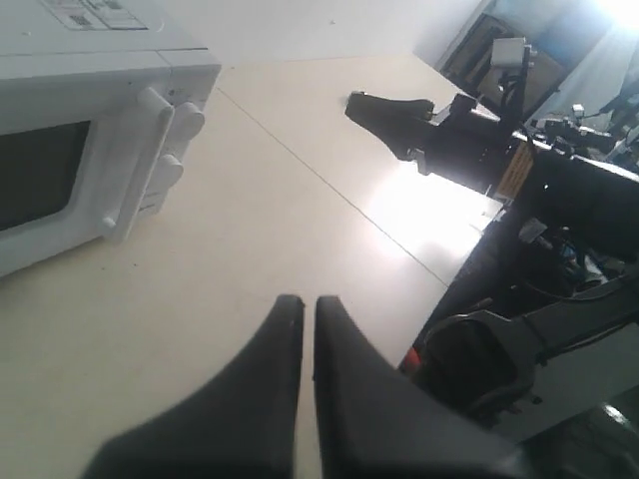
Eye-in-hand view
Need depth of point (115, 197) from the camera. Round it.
0.50 m
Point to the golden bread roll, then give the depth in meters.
This image doesn't seem to have a golden bread roll in it.
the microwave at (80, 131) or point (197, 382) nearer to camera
the microwave at (80, 131)
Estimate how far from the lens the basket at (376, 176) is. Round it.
I can't see the basket here.
